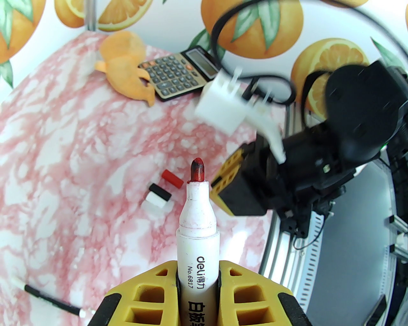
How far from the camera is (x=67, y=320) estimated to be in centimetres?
20.7

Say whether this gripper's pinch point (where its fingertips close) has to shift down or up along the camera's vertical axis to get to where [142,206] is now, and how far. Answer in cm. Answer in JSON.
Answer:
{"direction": "down", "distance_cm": 2.3}

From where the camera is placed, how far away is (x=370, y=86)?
0.289 feet

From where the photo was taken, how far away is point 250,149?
0.734ft

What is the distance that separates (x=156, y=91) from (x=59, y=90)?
242mm

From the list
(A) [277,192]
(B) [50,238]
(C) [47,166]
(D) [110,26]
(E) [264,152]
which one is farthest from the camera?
(D) [110,26]

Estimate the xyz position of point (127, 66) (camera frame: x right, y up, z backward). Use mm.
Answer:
(-151, 207, -403)

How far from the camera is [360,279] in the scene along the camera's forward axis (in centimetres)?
35.5

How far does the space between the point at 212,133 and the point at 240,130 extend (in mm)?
69

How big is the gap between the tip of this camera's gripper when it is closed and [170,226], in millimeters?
251

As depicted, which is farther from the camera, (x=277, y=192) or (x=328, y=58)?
(x=328, y=58)

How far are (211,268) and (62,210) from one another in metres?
0.324

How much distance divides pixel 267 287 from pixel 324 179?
0.153 meters

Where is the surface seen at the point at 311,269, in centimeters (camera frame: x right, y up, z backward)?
(23.0, -21.5, -34.9)

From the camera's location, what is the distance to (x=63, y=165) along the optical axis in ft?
1.076

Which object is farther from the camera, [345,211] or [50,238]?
[345,211]

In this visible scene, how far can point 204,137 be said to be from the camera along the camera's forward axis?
1.422 feet

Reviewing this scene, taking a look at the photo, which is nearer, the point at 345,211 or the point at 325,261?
the point at 325,261

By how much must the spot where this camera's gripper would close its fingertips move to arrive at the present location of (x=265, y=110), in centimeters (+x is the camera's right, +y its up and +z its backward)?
(6.0, 8.9, -7.4)

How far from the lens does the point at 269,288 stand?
0.064 meters

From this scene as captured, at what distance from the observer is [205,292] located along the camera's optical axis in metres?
0.066

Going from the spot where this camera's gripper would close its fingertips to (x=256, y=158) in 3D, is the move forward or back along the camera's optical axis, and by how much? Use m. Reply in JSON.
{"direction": "forward", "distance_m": 0.103}

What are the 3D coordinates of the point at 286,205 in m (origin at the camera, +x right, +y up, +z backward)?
(0.082, -0.039, -0.186)

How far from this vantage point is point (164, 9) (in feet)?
1.579

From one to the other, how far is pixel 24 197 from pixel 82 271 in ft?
0.555

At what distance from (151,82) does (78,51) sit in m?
0.278

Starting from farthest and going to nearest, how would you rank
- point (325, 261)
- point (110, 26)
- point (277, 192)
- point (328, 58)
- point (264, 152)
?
point (110, 26)
point (328, 58)
point (325, 261)
point (264, 152)
point (277, 192)
